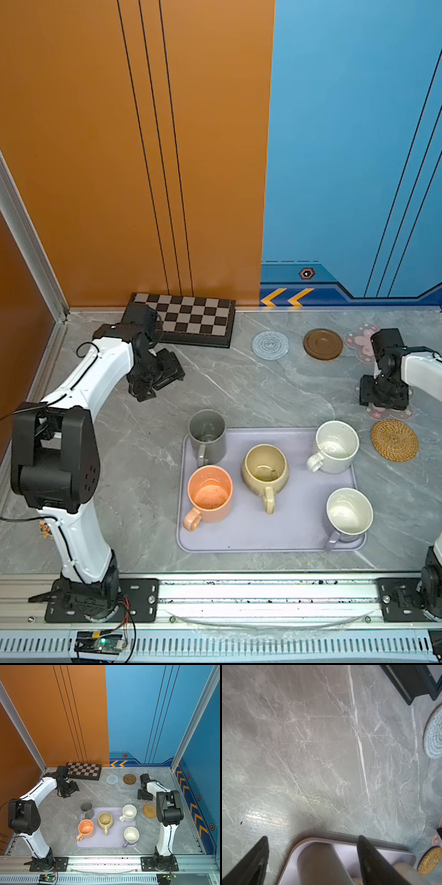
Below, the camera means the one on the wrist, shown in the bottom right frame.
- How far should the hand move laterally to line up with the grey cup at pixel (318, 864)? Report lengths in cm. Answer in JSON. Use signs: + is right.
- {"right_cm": 0.7}
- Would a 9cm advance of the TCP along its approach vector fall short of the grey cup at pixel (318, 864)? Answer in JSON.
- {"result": false}
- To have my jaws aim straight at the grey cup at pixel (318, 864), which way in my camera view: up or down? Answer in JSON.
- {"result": "down"}
